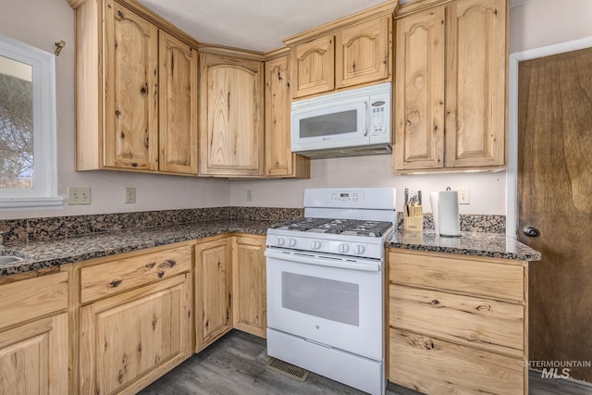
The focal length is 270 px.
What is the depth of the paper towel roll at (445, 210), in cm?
165.8
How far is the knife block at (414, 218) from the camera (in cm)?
183.4
